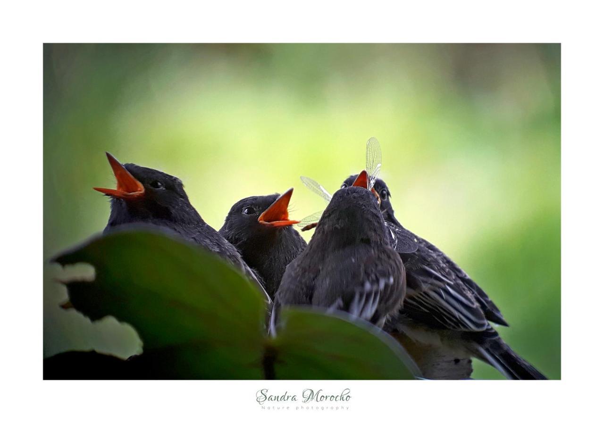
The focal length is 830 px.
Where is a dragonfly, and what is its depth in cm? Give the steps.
Position in the image: (368, 183)
Edges: (301, 177), (416, 241)
Size in the image = sqrt((416 - 301)^2 + (241 - 177)^2) = 132 px
True size: about 5.0 cm
Depth = focal length * true size / size in the image = 830 * 5.0 / 132 = 31.4 cm
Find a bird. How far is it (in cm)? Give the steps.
Position in the image: (448, 305)
Edges: (344, 180), (511, 377)
Size in the image = sqrt((511 - 344)^2 + (377 - 180)^2) = 258 px
True size: about 9.8 cm
Depth = focal length * true size / size in the image = 830 * 9.8 / 258 = 31.5 cm
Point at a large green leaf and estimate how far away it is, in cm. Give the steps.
Position in the image: (213, 319)
Edges: (56, 258), (410, 376)
Size in the image = sqrt((410 - 56)^2 + (376 - 258)^2) = 373 px
True size: about 10.7 cm
Depth = focal length * true size / size in the image = 830 * 10.7 / 373 = 23.8 cm
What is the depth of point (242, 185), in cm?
32.7
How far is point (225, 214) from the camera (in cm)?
32.6
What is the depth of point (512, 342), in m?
0.324
